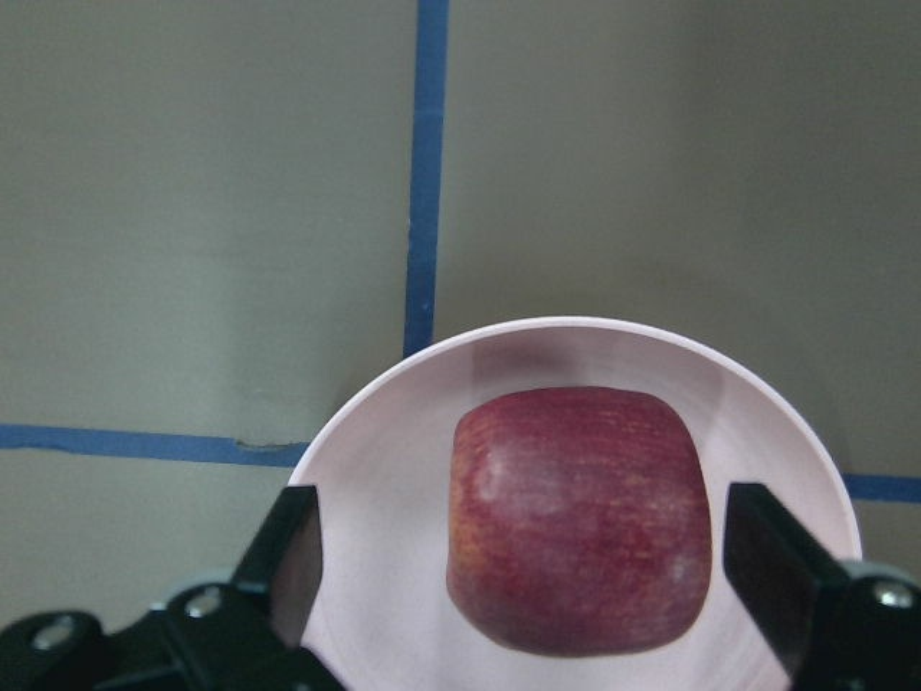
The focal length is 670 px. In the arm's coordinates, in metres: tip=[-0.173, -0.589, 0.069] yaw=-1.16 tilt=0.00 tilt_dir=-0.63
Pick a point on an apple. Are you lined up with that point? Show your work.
Apple: at (580, 546)
Spot straight below the gripper: (519, 498)
Offset right in the picture: about 0.014 m
Offset up in the picture: about -0.010 m
Picture right, in the arm's axes = (cos(yaw), sin(yaw)) = (cos(-1.16), sin(-1.16)) = (0.399, -0.917)
Picture up, in the arm's axes = (-sin(yaw), cos(yaw)) = (0.917, 0.399)
Move = offset right * picture right + offset up * picture up = 0.014 * (0.399, -0.917) + (-0.010) * (0.917, 0.399) = (-0.004, -0.017) m
Goal = tip + move = (-0.173, -0.589) + (-0.004, -0.017) = (-0.177, -0.606) m
Distance to move = sqrt((-0.004)^2 + (-0.017)^2) = 0.017 m
Lined up (within 0.02 m)? 0.017 < 0.02, so yes
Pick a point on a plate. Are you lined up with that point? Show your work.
Plate: at (384, 626)
Spot straight below the gripper: (519, 498)
Offset right in the picture: about -0.046 m
Offset up in the picture: about -0.081 m
Picture right, in the arm's axes = (cos(yaw), sin(yaw)) = (cos(-1.16), sin(-1.16)) = (0.399, -0.917)
Picture up, in the arm's axes = (-sin(yaw), cos(yaw)) = (0.917, 0.399)
Move = offset right * picture right + offset up * picture up = -0.046 * (0.399, -0.917) + (-0.081) * (0.917, 0.399) = (-0.093, 0.010) m
Goal = tip + move = (-0.173, -0.589) + (-0.093, 0.010) = (-0.266, -0.579) m
Distance to move = sqrt((-0.093)^2 + 0.010^2) = 0.094 m
Lined up (within 0.02 m)? 0.094 >= 0.02, so no
